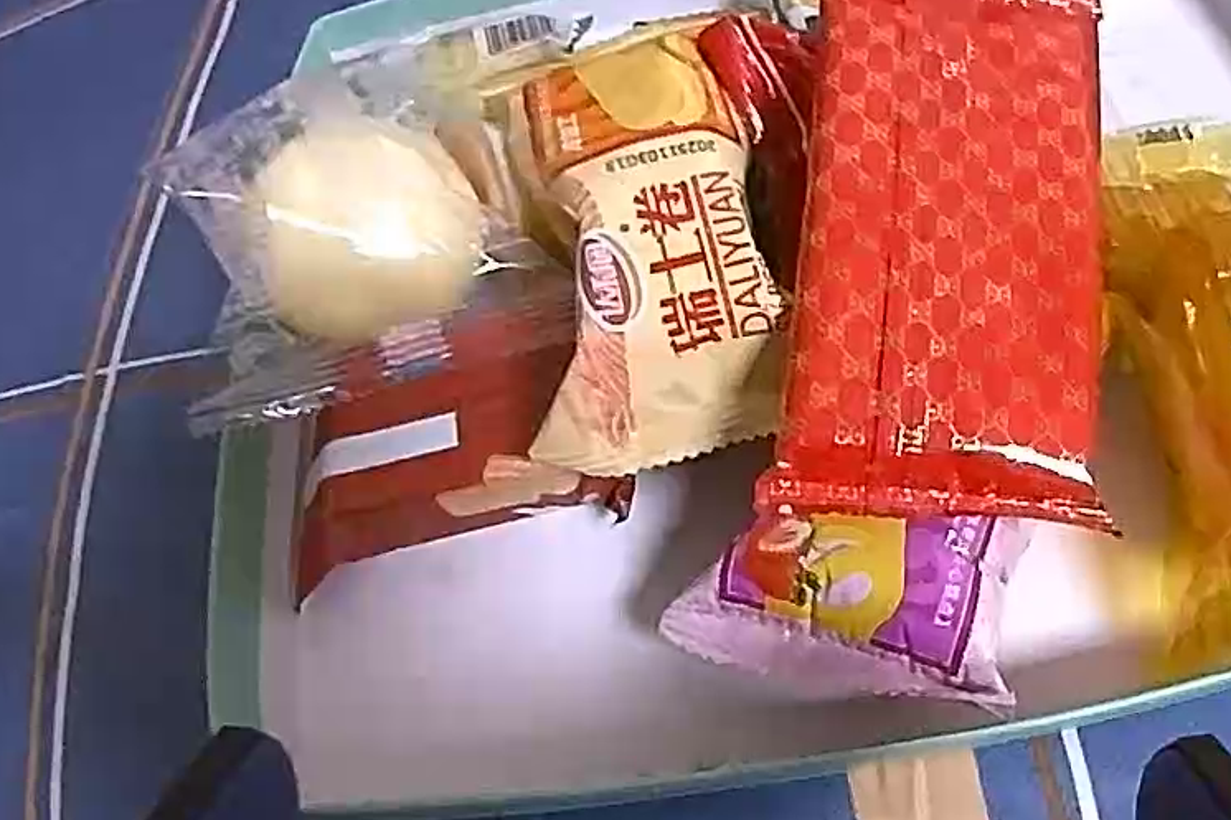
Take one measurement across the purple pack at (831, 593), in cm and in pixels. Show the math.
Real size ≈ 5.3 cm
Edge pixels: (706, 577), (1001, 616)
Size in pixels = √((1001 − 706)² + (616 − 577)²) = 298 px
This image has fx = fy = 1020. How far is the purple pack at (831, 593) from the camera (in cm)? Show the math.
Distance from the camera = focal length × real size / size in pixels = 1020 × 5.3 / 298 = 18.1 cm
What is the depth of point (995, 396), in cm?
16.4
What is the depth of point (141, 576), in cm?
23.1
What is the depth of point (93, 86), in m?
0.337
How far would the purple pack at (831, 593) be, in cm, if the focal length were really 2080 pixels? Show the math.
Distance from the camera = focal length × real size / size in pixels = 2080 × 5.3 / 298 = 37.0 cm
